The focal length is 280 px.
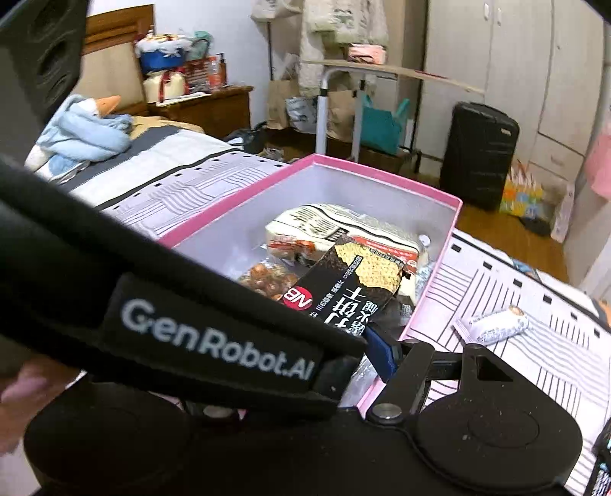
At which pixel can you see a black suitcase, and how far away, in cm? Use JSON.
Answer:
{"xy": [477, 153], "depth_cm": 110.5}

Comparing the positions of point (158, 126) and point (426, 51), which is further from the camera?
point (426, 51)

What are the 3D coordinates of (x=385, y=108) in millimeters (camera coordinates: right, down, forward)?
(495, -937, 1459)

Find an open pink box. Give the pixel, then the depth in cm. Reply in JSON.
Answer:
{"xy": [236, 198], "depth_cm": 31.6}

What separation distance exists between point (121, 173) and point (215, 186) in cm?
34.5

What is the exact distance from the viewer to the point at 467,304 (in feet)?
1.04

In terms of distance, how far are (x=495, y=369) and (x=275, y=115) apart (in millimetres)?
1823

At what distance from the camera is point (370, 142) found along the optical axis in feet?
4.31

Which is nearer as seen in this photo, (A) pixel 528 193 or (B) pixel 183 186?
(B) pixel 183 186

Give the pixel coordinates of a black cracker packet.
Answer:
(354, 290)

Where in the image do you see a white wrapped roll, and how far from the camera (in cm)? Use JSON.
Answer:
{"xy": [496, 324], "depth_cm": 26.0}

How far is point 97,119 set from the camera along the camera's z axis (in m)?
0.65

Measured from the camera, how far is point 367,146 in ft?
4.37

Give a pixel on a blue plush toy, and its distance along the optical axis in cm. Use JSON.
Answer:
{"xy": [84, 130], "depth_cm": 61.1}

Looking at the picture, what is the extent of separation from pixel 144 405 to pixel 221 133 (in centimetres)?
128.5

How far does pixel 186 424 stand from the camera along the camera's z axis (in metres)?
0.05

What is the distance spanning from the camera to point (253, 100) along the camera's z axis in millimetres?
1551

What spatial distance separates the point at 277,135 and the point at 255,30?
0.73 metres

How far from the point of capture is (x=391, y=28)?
110.3 cm

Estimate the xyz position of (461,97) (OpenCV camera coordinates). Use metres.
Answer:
(0.828, -0.875, 1.124)

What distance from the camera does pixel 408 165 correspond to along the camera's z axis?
1531 mm

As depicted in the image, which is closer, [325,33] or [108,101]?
[108,101]
